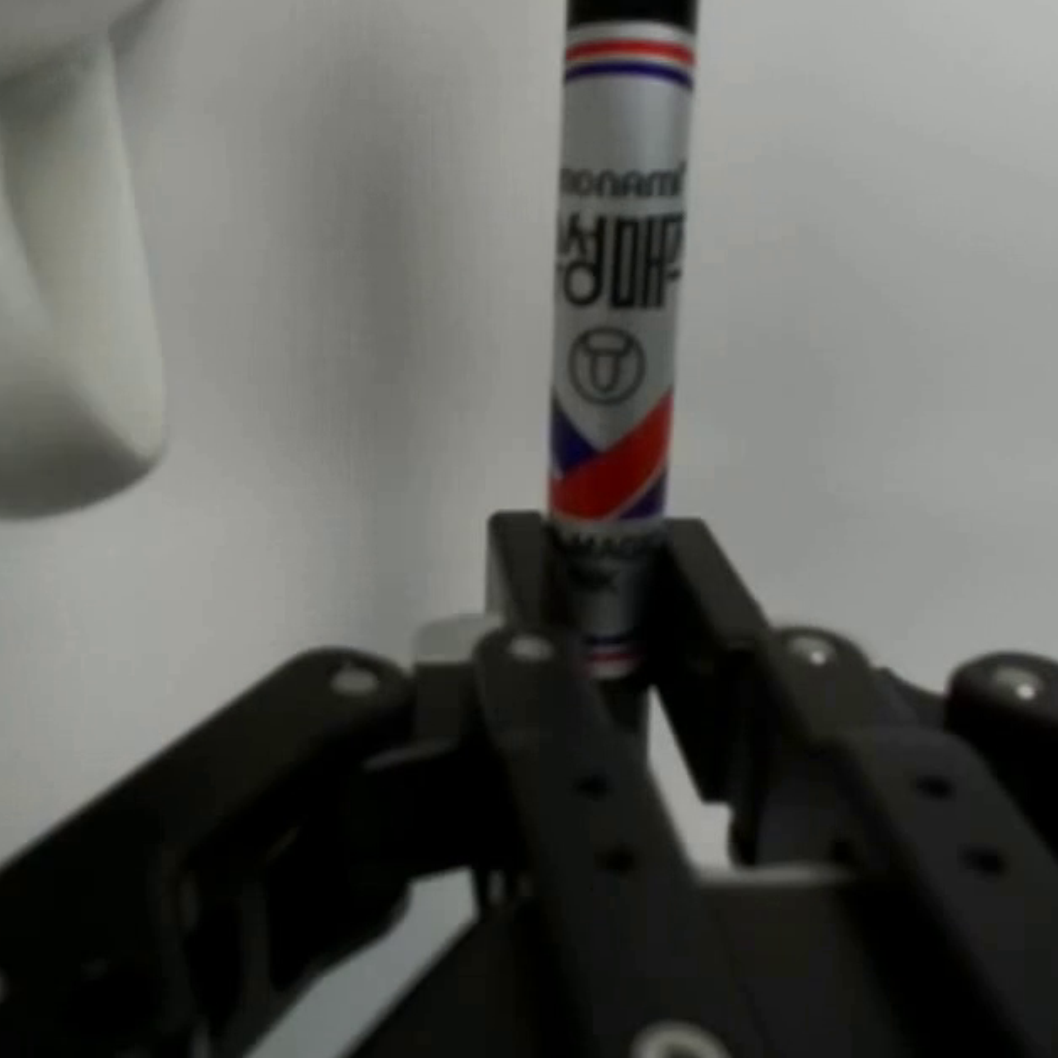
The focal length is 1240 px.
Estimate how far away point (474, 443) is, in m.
0.212
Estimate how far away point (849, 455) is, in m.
0.215
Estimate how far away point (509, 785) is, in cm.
9.8
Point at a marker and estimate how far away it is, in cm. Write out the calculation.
Position in the image: (605, 521)
Edge pixels: (556, 255), (682, 262)
Span in the image = sqrt((682 - 556)**2 + (262 - 255)**2) = 126 px
True span ~ 1.5 cm
Depth = focal length * true span / span in the image = 1240 * 1.5 / 126 = 14.8 cm
